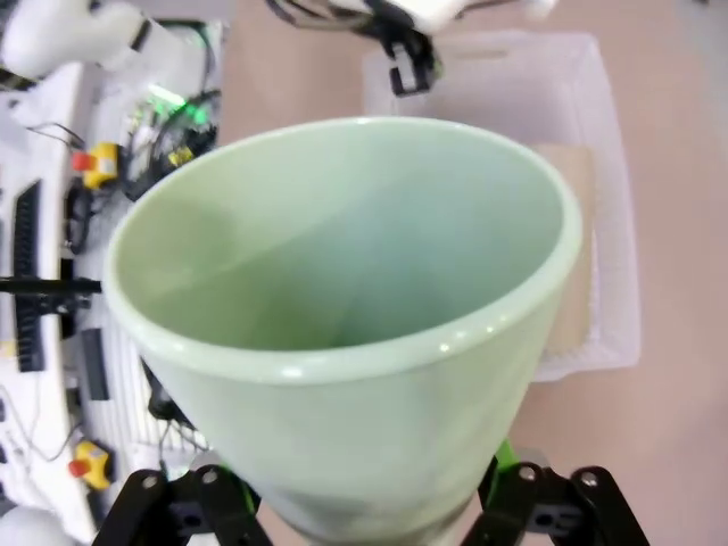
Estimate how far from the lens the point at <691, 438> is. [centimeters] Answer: About 30.5 cm.
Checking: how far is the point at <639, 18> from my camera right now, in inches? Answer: It's 13.1 in away.
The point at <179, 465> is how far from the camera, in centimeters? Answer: About 61.1 cm.
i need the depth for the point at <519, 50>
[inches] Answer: Around 11.9 in.
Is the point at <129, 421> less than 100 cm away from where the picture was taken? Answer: Yes
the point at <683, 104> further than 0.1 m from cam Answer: Yes
